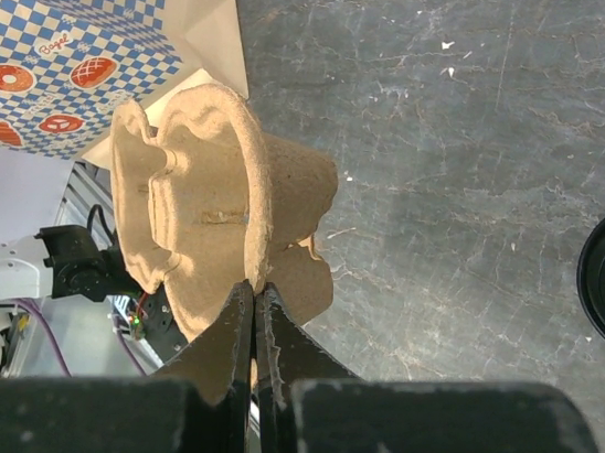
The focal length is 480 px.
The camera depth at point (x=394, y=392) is 3.4 centimeters.
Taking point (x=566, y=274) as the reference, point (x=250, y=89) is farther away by 22.4 centimeters.
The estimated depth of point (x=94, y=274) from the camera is 56.3 centimeters.
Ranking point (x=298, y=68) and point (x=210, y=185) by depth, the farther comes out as point (x=298, y=68).
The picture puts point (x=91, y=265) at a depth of 56.2 centimeters.
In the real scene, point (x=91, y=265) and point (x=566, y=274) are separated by 49.2 centimeters, point to point.
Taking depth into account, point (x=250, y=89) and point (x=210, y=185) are 43.6 centimeters apart.
